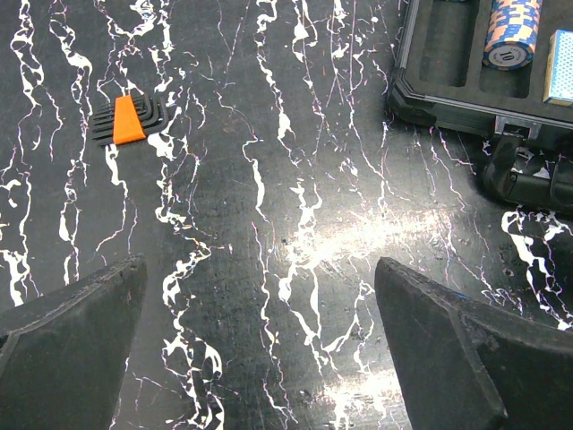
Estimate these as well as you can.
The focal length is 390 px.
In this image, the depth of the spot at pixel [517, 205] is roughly 14.6 inches.
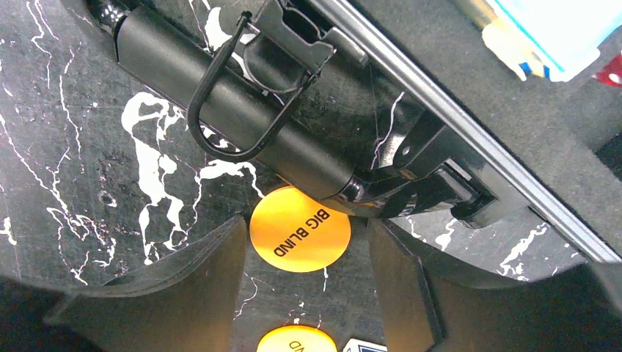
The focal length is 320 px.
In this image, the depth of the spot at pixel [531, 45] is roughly 2.4 inches.
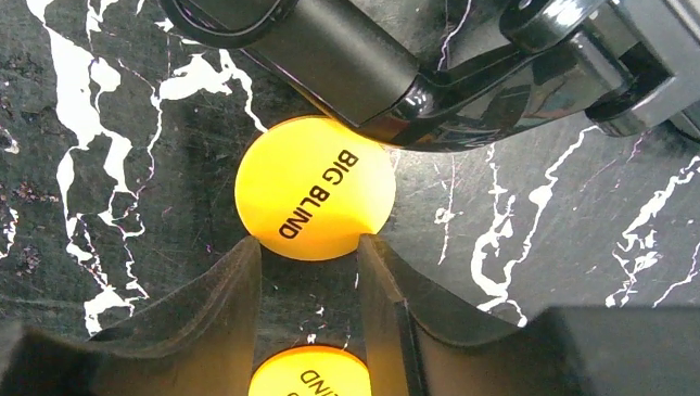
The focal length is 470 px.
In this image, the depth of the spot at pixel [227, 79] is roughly 4.9 inches.
